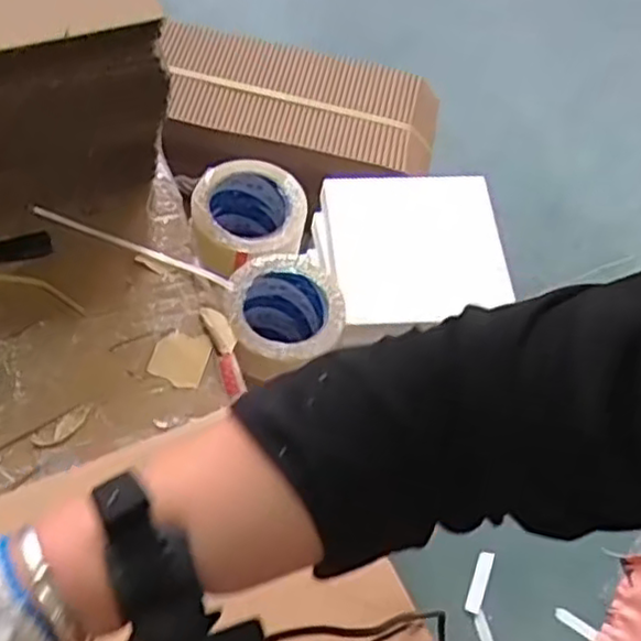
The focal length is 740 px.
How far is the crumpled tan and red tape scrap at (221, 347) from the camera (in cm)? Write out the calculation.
Edges: (206, 307), (238, 398)
Actual size ≈ 8.2 cm
Size in pixels = √((238 - 206)² + (398 - 307)²) = 96 px
Distance = focal length × actual size / size in pixels = 740 × 8.2 / 96 = 63.2 cm
